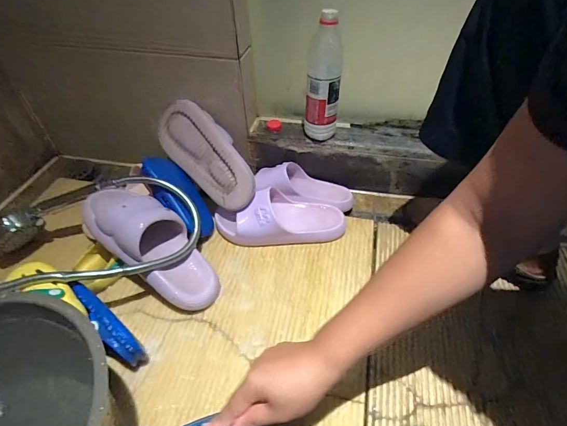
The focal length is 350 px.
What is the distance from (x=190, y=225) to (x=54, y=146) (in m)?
0.480

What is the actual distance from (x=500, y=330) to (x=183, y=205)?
0.539 m

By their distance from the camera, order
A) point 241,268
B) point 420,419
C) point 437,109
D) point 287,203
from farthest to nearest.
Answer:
1. point 287,203
2. point 241,268
3. point 437,109
4. point 420,419

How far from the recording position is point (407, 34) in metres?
0.642

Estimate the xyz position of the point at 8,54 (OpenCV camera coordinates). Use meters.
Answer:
(-0.525, -0.302, 0.660)

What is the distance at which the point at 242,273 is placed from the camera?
600 mm

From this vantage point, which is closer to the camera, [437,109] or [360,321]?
[360,321]

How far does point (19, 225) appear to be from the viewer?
58.8 cm

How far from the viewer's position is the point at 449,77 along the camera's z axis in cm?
45.6

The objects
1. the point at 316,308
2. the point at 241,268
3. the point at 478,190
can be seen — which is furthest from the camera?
the point at 241,268

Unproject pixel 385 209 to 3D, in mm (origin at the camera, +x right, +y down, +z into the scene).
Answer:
(214, -8, 731)

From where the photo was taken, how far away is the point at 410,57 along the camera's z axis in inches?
25.43

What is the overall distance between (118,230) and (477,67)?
542 mm

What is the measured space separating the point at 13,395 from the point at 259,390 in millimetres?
296

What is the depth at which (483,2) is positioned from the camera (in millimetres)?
396

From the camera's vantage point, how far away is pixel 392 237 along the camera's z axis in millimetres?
661

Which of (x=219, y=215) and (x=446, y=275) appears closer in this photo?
(x=446, y=275)

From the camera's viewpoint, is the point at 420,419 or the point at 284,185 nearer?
the point at 420,419

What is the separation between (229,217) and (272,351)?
329mm

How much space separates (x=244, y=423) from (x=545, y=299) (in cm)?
45.0

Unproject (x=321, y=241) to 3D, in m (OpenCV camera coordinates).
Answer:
(0.070, 0.053, 0.648)

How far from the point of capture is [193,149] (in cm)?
66.2

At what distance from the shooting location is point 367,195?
0.754m
